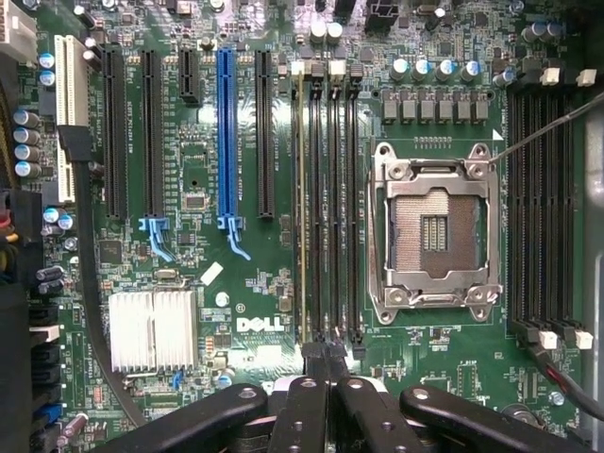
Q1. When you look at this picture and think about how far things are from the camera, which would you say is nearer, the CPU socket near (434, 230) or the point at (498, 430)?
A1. the point at (498, 430)

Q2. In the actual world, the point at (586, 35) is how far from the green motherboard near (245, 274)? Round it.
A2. approx. 24 centimeters

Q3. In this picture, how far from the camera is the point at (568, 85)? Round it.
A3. approx. 20 centimeters

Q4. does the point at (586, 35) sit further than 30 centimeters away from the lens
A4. nope

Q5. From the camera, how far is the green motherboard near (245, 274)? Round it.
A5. approx. 21 centimeters

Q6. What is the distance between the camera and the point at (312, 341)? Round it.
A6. approx. 21 centimeters

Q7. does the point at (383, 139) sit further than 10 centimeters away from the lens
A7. yep

